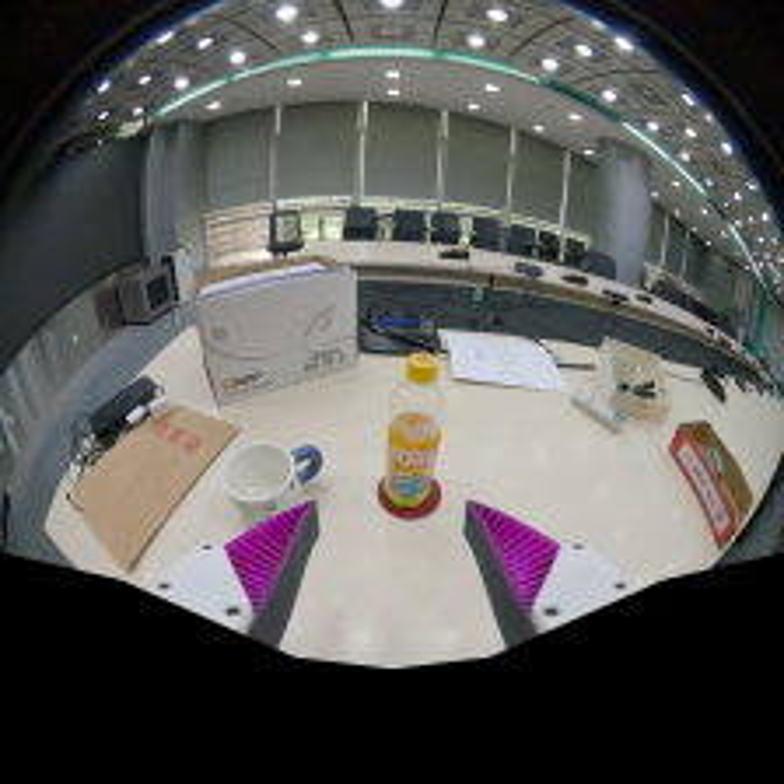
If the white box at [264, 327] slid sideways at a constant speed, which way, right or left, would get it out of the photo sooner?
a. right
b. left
b
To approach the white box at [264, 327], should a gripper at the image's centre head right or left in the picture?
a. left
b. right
a
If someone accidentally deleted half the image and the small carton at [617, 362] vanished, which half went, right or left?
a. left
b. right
b
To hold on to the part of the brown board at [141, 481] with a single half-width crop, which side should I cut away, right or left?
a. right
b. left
a
